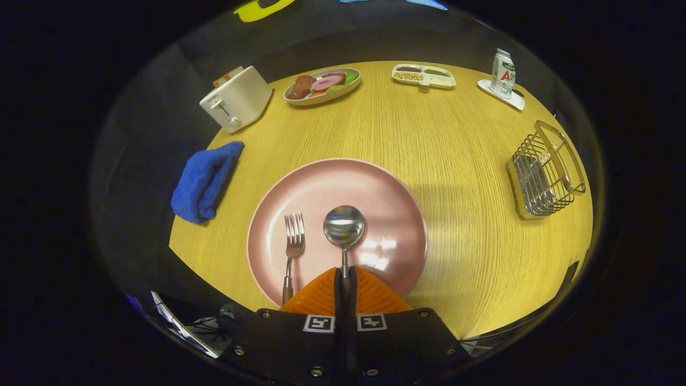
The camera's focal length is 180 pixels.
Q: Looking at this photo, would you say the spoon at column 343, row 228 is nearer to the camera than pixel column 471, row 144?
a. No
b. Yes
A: b
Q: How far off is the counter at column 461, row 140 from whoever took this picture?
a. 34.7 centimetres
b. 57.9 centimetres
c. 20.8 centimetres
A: c
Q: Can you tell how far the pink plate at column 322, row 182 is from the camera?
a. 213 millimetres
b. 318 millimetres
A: a
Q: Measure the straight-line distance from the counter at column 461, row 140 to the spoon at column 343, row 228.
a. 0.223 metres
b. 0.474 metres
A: a
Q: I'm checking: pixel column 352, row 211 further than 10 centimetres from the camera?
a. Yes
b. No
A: a
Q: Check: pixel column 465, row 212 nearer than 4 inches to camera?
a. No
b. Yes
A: a
